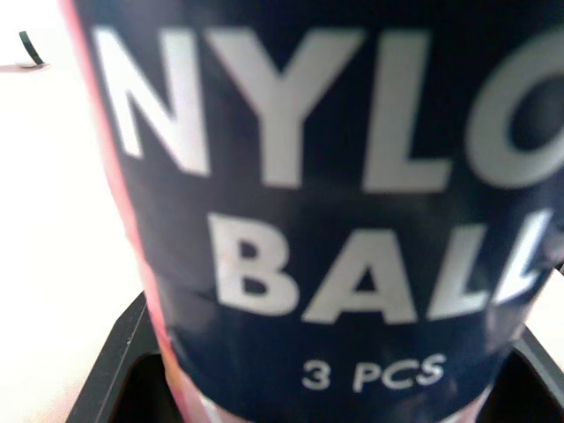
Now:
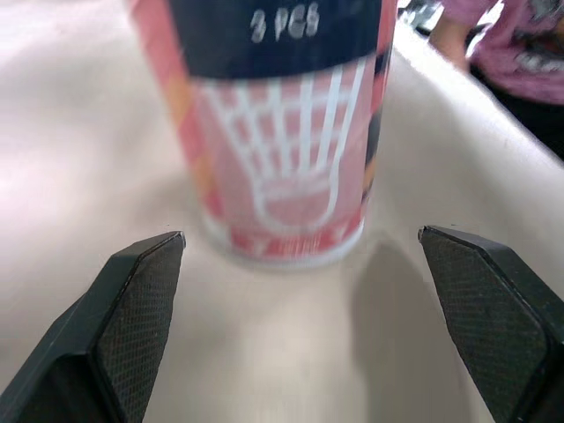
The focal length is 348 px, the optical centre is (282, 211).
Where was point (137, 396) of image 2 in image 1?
on the gripper
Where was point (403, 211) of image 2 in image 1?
out of view
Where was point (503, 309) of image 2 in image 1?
on the gripper
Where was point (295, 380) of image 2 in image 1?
out of view
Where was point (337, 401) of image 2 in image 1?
out of view
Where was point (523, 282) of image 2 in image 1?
on the gripper
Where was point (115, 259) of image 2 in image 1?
on the gripper
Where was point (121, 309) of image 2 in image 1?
on the gripper
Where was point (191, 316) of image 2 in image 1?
out of view
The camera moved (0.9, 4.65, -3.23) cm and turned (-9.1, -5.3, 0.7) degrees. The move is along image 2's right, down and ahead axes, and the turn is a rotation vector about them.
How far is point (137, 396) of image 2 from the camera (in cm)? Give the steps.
Same point in image 1: it moves with the camera, so can't triangulate
Depth by eye ≈ 6.5 cm
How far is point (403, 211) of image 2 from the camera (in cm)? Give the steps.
Same point in image 1: out of view, so can't triangulate
Depth by eye ≈ 11.6 cm
